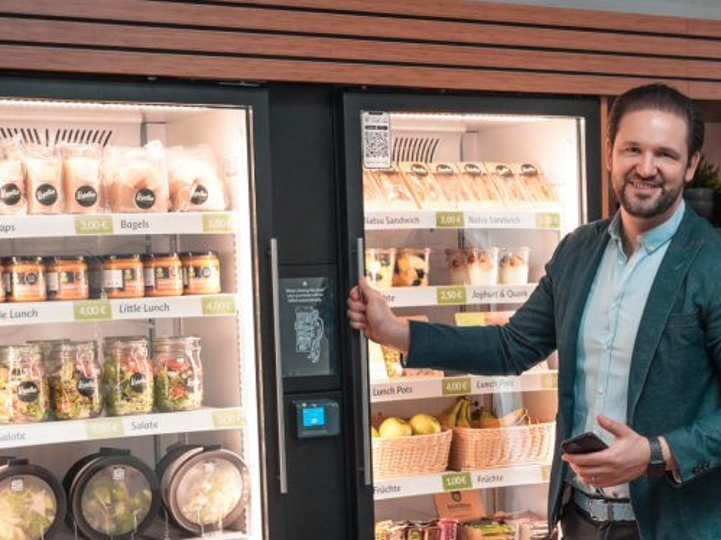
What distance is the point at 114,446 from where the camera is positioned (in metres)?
2.75

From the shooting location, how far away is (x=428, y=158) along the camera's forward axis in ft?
10.5

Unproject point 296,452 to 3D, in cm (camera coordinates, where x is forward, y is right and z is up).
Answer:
(266, -17, -49)

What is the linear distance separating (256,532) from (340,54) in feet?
4.28

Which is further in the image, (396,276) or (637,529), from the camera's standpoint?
(396,276)

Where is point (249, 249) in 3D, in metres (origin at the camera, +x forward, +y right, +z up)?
(2.61, -0.29, 0.06)

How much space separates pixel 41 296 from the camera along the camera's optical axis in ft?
8.20

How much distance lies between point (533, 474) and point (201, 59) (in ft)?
5.14

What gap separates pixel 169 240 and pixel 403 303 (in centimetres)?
69

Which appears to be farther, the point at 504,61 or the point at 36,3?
the point at 504,61

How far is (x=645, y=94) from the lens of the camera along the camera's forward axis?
2193 millimetres

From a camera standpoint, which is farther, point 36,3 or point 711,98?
point 711,98

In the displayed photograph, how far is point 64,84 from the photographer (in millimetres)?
2358

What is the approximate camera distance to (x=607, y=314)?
225cm

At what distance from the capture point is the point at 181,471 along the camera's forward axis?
8.83 feet

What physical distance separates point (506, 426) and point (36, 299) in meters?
1.47

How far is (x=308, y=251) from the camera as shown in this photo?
2673mm

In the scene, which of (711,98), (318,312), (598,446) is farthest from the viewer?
(711,98)

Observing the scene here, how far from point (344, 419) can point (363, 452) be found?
0.11 meters

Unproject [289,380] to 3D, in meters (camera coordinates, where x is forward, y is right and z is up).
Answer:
(2.64, -0.19, -0.30)

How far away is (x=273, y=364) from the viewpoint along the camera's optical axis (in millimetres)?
2597

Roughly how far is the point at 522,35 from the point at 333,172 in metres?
0.69

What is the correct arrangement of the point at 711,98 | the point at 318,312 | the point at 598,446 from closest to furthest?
the point at 598,446, the point at 318,312, the point at 711,98
